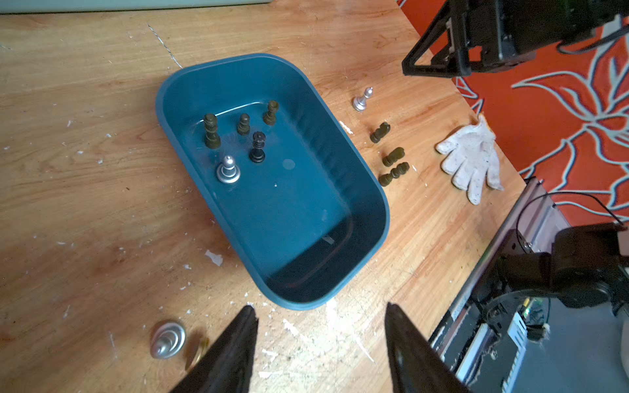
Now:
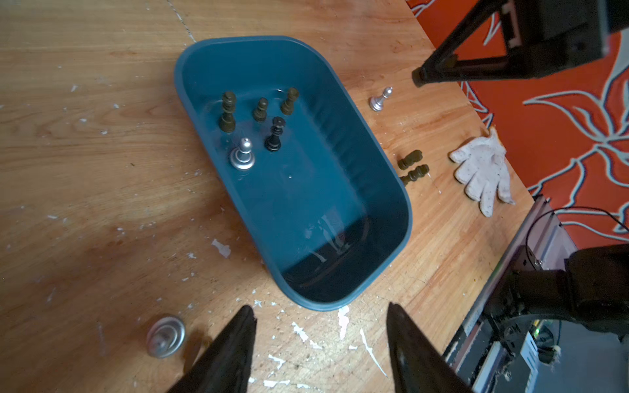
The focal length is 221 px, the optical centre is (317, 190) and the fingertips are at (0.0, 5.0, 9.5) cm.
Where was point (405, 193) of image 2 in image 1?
[382, 193]
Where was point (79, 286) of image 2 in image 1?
[90, 301]
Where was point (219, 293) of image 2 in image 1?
[214, 298]
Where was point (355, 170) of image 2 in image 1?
[338, 172]
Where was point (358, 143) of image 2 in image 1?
[337, 147]
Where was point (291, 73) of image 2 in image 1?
[271, 85]
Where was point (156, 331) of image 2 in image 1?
[159, 335]
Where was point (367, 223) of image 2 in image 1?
[351, 223]
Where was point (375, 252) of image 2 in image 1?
[358, 249]
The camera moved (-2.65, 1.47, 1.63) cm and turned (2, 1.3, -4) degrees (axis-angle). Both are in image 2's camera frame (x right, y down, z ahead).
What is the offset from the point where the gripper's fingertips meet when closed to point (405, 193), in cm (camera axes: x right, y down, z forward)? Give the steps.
In image 1: (382, 193)
Lens distortion: small
Without the rotation = (382, 193) rotated by (-2, -1.3, 4) degrees = (376, 205)
Disparity in x = 376 - 405 = -29 px
Pixels from centre = 376 - 317 = 59 px
Depth = (focal length * move right - pixels from centre * move ahead) / disparity = (221 * (-2.65) - 59 * 1.63) / (-29) = (-585.65 - 96.17) / (-29) = -681.82 / (-29) = 23.5 cm
Right of the camera = (x - centre x) * depth / focal length = (405 - 317) * 23.5 / 221 = 9.4 cm
Down from the camera = (y - centre y) * depth / focal length = (193 - 190) * 23.5 / 221 = 0.3 cm
From the fingertips = (right, down, depth) - fingertips = (9.4, 0.3, 23.5) - (0.0, 5.0, 9.5) = (9.4, -4.7, 14.0) cm
Is that point where the fingertips would close? no
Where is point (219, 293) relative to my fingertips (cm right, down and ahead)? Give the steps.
In image 1: (214, 298)
Lens distortion: small
Without the rotation = (214, 298) rotated by (-2, -1.3, 4) degrees = (198, 301)
Disparity in x = 198 - 219 = -21 px
Pixels from centre = 198 - 317 = -119 px
Depth = (focal length * move right - pixels from centre * move ahead) / disparity = (221 * (-2.65) - (-119) * 1.63) / (-21) = (-585.65 - (-193.97)) / (-21) = -391.68 / (-21) = 18.7 cm
Right of the camera ≈ -8.4 cm
Down from the camera ≈ 8.2 cm
From the fingertips = (right, down, depth) - fingertips = (-8.4, 8.2, 18.7) - (0.0, 5.0, 9.5) = (-8.4, 3.2, 9.2) cm
Is that point where the fingertips would close? no
